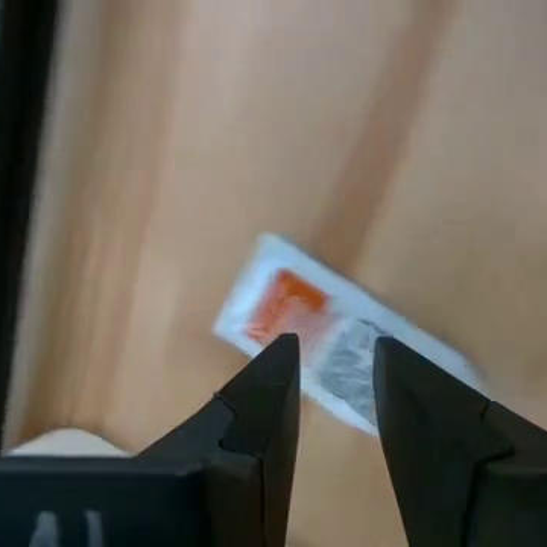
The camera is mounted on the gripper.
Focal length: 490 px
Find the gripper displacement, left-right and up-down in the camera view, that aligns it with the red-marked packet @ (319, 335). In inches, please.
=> I'd say 0.2in to the left and 0.0in up.
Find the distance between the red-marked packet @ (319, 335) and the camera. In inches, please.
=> Around 4.7in.
